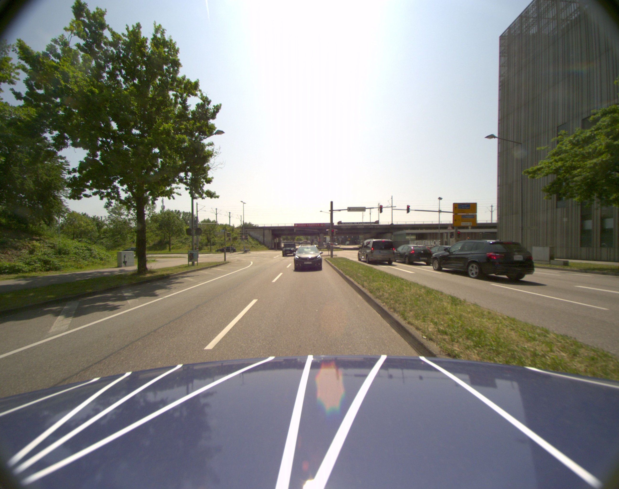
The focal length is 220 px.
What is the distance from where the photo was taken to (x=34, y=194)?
1482 centimetres

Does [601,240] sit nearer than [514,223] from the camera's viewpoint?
Yes

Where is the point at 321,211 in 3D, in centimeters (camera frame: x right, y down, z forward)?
(268, -919, 5632)

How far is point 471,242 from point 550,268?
2065cm

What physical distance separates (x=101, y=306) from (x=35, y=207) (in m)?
16.7

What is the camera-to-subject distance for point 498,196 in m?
27.1

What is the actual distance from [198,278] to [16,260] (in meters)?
11.3

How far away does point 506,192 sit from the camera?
26.2 meters

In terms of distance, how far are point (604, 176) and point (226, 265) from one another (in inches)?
968

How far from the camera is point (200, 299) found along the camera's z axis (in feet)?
23.6

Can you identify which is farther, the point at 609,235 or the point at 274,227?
the point at 274,227

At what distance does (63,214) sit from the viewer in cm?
1878

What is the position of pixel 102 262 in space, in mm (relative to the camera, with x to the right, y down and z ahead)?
(-16741, 1273, 17469)

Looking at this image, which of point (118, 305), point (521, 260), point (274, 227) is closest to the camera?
point (118, 305)

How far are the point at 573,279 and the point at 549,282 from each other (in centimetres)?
265

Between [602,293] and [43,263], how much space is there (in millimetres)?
26144

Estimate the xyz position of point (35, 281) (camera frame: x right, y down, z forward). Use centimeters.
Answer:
(-1281, 162, 1012)

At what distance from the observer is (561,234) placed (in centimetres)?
2046

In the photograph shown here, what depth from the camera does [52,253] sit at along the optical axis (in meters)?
14.7

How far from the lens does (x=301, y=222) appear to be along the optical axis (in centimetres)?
6594

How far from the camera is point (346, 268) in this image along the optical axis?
12222 millimetres

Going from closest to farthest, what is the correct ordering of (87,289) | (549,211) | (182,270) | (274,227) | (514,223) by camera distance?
1. (87,289)
2. (182,270)
3. (549,211)
4. (514,223)
5. (274,227)

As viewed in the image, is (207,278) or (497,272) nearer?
(497,272)
